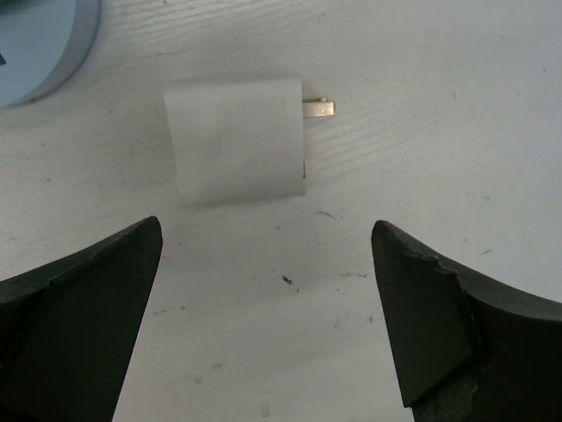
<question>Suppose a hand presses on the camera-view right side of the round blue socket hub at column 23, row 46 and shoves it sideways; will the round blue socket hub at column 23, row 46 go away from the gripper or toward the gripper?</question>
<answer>away from the gripper</answer>
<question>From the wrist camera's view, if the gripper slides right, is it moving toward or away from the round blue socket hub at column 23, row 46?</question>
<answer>away from</answer>
